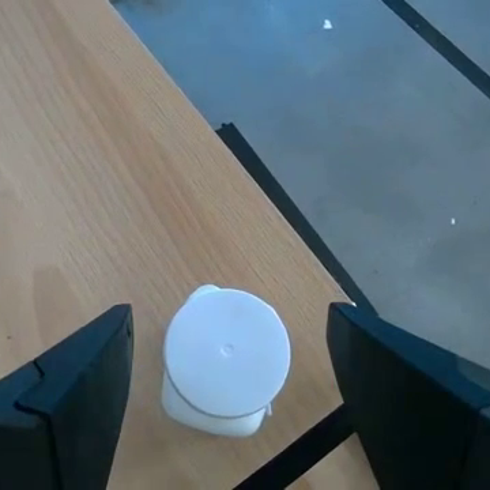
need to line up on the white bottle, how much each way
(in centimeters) left by 0, down by 2
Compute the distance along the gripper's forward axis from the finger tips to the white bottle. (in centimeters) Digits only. 2
